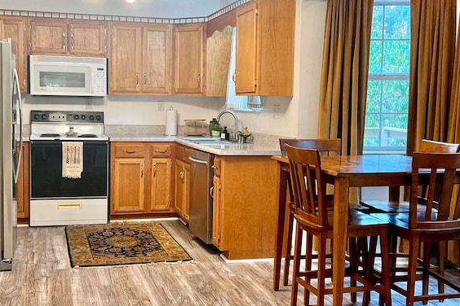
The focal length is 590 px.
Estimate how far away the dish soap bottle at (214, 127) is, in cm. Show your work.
Edge pixels: (214, 118), (215, 137)
Actual span ≈ 20.9 cm
Span in the image = √((215 − 214)² + (137 − 118)²) = 19 px
Depth = focal length × actual span ÷ span in the image = 590 × 20.9 ÷ 19 = 649.0 cm
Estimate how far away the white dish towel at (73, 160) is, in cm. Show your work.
Edge pixels: (72, 141), (72, 178)
Actual span ≈ 37.2 cm
Span in the image = 178 − 141 = 37 px
Depth = focal length × actual span ÷ span in the image = 590 × 37.2 ÷ 37 = 593.2 cm
